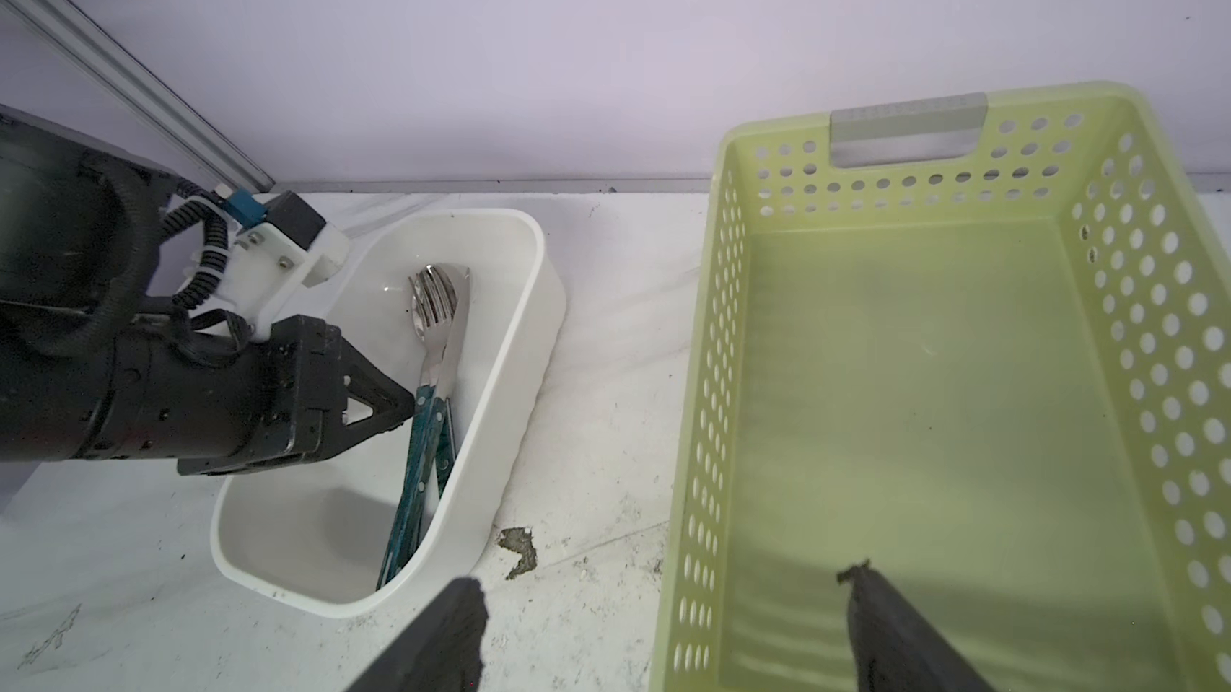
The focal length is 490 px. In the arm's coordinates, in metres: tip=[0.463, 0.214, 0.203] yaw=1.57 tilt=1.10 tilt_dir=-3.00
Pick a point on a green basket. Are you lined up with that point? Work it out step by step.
Green basket: pixel (991, 395)
Where the gripper would land if lowered straight down: (754, 648)
Offset right in the picture ≈ 0.141 m
Offset up in the picture ≈ 0.106 m
Picture right, in the arm's axes = (cos(yaw), sin(yaw)) = (cos(1.57), sin(1.57)) = (0.001, 1.000)
Picture up, in the arm's axes = (-sin(yaw), cos(yaw)) = (-1.000, 0.001)
Move = offset right · picture right + offset up · picture up = 0.141 · (0.001, 1.000) + 0.106 · (-1.000, 0.001) = (-0.106, 0.141) m
Goal = tip + move = (0.463, 0.214) + (-0.106, 0.141) = (0.357, 0.355) m
Length of the move = √((-0.106)² + 0.141²) = 0.176 m
Lined up (within 0.02 m)? 0.176 ≥ 0.02, so no
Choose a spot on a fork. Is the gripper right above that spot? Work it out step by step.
Fork: pixel (438, 283)
Where the gripper would land if lowered straight down: (754, 648)
Offset right in the picture ≈ -0.228 m
Offset up in the picture ≈ 0.244 m
Picture right, in the arm's axes = (cos(yaw), sin(yaw)) = (cos(1.57), sin(1.57)) = (0.001, 1.000)
Picture up, in the arm's axes = (-sin(yaw), cos(yaw)) = (-1.000, 0.001)
Move = offset right · picture right + offset up · picture up = -0.228 · (0.001, 1.000) + 0.244 · (-1.000, 0.001) = (-0.244, -0.228) m
Goal = tip + move = (0.463, 0.214) + (-0.244, -0.228) = (0.219, -0.014) m
Length of the move = √((-0.244)² + (-0.228)²) = 0.334 m
Lined up (within 0.02 m)? 0.334 ≥ 0.02, so no
